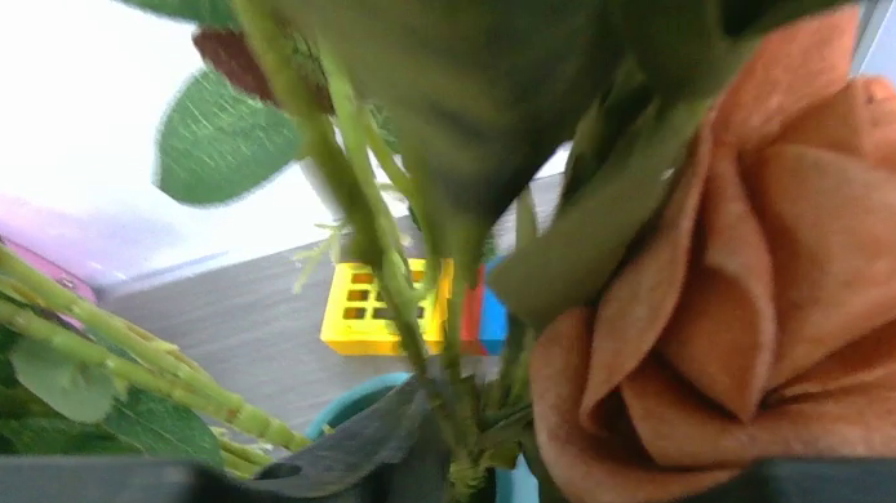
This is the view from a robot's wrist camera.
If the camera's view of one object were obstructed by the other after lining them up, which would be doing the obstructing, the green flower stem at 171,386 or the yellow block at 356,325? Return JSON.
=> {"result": "the green flower stem"}
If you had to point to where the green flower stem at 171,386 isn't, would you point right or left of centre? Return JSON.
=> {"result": "right"}
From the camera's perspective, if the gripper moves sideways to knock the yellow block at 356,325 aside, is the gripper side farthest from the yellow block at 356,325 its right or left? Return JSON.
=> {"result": "right"}
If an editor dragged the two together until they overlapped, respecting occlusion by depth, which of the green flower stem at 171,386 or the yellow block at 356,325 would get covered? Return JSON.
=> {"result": "the yellow block"}
